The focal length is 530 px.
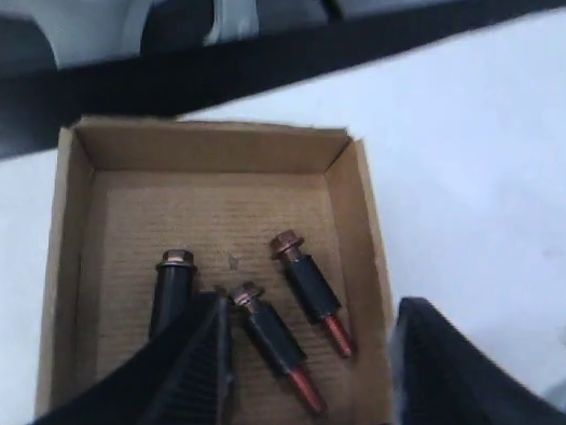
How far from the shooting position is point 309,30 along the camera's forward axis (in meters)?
0.382

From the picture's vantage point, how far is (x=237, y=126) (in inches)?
11.47

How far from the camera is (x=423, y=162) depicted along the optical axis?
0.353m

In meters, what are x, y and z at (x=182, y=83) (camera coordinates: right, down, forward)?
(-0.065, -0.084, 0.345)

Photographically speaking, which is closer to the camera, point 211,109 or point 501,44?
point 211,109

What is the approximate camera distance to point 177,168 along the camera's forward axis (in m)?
0.312

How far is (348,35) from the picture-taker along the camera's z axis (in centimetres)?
38.8

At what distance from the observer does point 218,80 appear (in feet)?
1.153

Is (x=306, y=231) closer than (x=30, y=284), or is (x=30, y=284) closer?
(x=30, y=284)

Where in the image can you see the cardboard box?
(367, 224)

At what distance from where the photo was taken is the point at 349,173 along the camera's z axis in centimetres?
30.3

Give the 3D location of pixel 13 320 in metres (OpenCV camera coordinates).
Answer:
(-0.129, 0.052, 0.266)

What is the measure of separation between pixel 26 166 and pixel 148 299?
0.328 feet

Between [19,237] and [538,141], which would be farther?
[538,141]

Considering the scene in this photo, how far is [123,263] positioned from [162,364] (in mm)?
210

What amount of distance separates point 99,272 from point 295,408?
0.399 feet

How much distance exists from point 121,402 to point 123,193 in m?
0.238

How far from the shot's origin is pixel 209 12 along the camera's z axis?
0.685 meters
